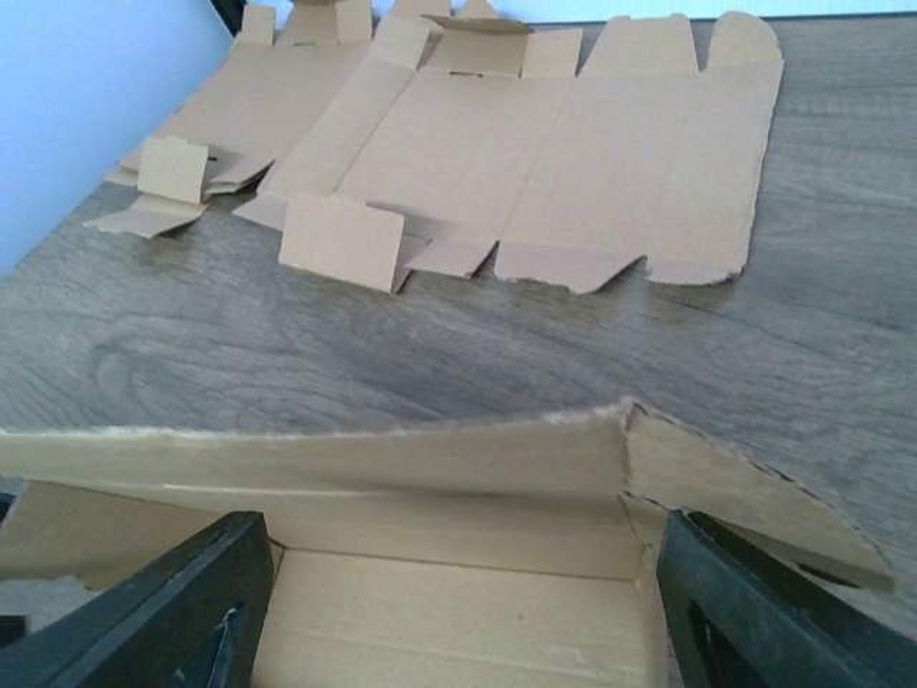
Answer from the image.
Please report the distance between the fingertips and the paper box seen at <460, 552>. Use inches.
5.8
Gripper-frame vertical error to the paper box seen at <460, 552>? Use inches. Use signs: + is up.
-4.2
